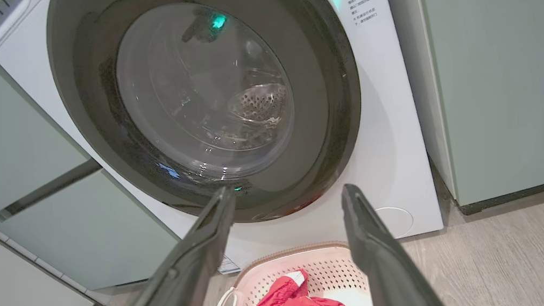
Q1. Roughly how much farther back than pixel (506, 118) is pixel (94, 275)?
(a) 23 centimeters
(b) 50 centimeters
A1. b

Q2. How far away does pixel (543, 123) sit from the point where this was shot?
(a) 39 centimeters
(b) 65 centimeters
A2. a

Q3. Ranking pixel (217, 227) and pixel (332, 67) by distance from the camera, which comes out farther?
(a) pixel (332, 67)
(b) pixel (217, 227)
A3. a

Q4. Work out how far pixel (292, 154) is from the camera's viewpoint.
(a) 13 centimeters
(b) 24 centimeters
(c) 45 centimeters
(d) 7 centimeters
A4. c

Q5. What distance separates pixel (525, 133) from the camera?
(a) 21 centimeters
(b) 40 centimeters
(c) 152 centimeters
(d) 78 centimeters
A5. b

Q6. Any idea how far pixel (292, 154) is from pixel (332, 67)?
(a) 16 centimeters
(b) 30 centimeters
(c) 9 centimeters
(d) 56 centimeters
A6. a

